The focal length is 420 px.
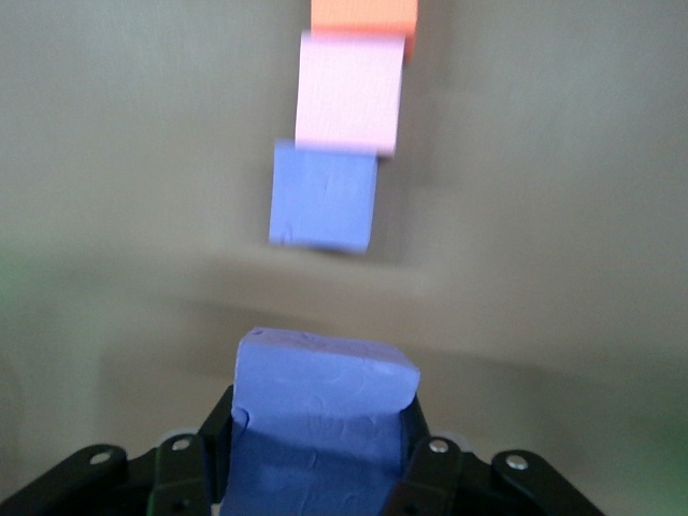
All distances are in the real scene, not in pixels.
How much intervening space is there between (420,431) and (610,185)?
251mm

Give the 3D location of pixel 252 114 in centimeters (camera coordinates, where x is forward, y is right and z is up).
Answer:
(31.1, -7.1, 11.1)

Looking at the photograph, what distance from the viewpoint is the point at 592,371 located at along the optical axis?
310 mm

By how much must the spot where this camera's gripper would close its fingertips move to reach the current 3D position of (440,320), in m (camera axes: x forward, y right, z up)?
(0.154, 0.081, 0.018)

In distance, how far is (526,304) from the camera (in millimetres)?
311

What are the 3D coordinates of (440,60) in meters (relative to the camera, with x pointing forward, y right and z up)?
(0.282, 0.063, 0.138)

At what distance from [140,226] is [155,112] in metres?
0.09

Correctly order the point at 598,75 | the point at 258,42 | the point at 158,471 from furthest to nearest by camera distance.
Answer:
the point at 258,42, the point at 598,75, the point at 158,471

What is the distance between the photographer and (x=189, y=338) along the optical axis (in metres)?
0.35

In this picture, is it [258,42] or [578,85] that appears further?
[258,42]

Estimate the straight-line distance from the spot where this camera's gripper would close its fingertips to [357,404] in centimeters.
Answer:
4.3

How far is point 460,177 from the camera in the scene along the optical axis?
296 millimetres

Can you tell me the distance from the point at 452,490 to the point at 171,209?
30.7cm

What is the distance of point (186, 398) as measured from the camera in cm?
35.9

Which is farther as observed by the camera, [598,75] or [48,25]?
[48,25]

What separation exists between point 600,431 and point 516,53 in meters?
0.28

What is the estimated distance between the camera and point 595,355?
30.8 cm

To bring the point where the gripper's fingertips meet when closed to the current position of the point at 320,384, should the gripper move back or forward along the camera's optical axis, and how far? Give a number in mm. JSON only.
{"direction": "back", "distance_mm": 37}

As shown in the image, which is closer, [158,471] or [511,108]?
[158,471]

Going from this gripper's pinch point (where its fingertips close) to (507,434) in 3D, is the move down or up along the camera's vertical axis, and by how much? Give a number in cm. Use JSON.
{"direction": "down", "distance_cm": 7.4}

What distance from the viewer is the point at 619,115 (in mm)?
278

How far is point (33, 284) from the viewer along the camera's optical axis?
36.0 cm

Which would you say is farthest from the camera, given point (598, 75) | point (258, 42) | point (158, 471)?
point (258, 42)

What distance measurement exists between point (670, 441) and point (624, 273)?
0.14m

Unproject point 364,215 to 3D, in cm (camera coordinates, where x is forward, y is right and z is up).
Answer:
(25.3, 1.1, 2.9)

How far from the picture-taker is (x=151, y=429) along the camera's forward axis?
36.9 centimetres

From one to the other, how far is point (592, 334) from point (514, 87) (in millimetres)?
187
